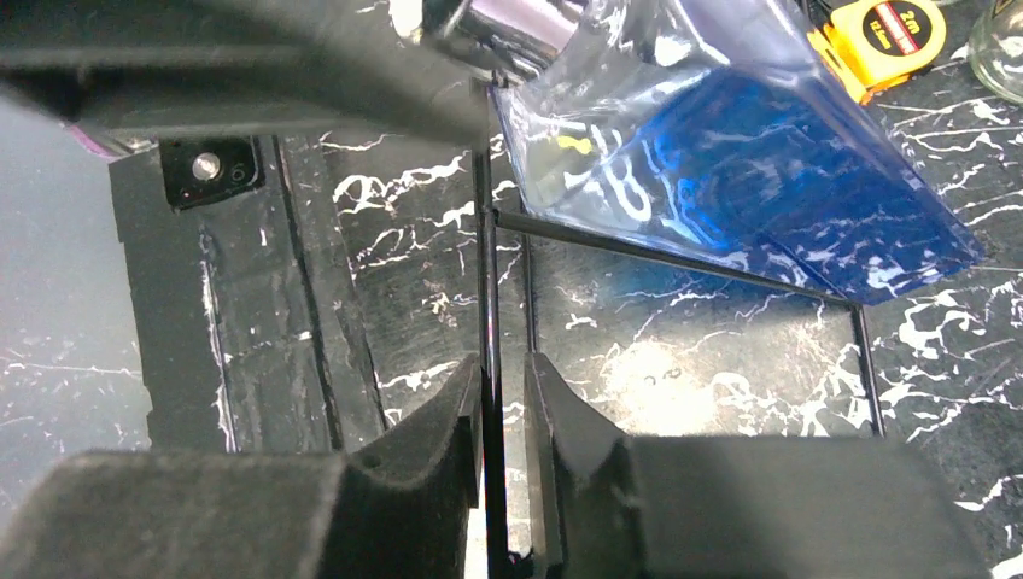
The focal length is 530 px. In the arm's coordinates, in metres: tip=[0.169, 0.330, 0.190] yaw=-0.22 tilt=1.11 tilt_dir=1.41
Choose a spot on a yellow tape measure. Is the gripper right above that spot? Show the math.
Yellow tape measure: at (878, 45)
Going straight down, the gripper lands at: (536, 391)
Gap right in the picture ≈ 0.216 m
Gap up in the picture ≈ 0.204 m
Picture right, in the arm's axes = (cos(yaw), sin(yaw)) = (cos(-0.22), sin(-0.22)) = (0.976, -0.218)
Picture up, in the arm's axes = (-sin(yaw), cos(yaw)) = (0.218, 0.976)
Move = gap right * picture right + gap up * picture up = 0.216 * (0.976, -0.218) + 0.204 * (0.218, 0.976) = (0.255, 0.152) m
Target = tip + move = (0.169, 0.330) + (0.255, 0.152) = (0.424, 0.482) m
Distance to move = sqrt(0.255^2 + 0.152^2) = 0.297 m
Lined up (within 0.02 m)? 0.297 >= 0.02, so no
